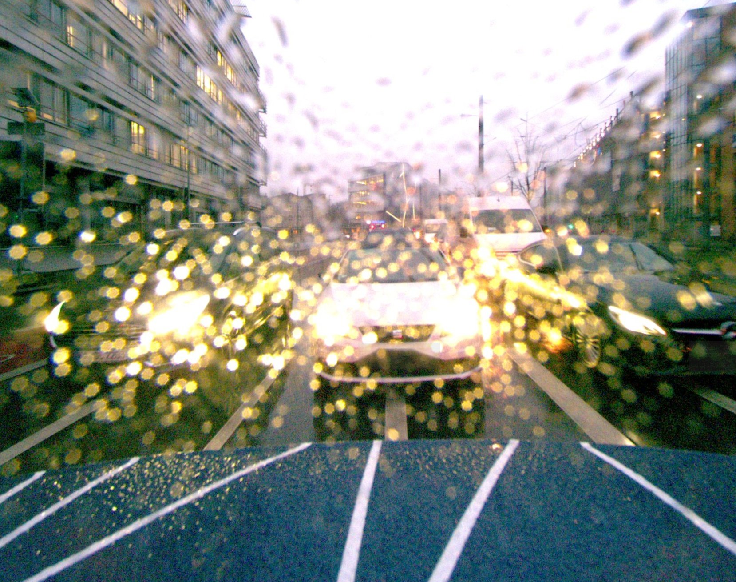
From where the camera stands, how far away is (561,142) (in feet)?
75.7

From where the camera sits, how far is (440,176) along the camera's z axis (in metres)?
52.2

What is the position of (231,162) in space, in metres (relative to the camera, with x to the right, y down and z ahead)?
(-12.36, -11.69, 35.88)

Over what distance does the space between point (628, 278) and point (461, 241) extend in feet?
18.3

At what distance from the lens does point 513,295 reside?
6486 mm

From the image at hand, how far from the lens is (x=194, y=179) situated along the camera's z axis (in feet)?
90.3

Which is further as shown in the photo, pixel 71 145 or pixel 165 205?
pixel 165 205

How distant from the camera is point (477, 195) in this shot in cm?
2727

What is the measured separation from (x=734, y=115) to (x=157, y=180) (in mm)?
61354

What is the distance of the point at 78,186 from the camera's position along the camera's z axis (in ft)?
56.2

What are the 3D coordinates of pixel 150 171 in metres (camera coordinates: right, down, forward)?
(-11.75, -6.51, 21.61)

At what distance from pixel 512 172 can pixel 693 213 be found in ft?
162

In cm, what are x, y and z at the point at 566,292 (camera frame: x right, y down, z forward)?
(237, 0, 477)

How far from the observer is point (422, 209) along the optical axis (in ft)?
237

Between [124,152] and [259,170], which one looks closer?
[124,152]

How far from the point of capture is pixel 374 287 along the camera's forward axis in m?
6.09

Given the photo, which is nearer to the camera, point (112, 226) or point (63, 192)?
point (63, 192)

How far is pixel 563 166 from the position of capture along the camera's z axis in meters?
27.0

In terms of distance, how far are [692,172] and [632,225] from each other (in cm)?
1732

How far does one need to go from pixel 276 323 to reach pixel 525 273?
4.31 meters

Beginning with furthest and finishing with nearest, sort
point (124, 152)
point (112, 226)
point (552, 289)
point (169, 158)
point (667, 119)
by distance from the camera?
point (667, 119) → point (169, 158) → point (112, 226) → point (124, 152) → point (552, 289)

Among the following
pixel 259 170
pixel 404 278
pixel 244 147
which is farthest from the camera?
pixel 259 170

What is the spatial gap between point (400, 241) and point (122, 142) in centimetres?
1638
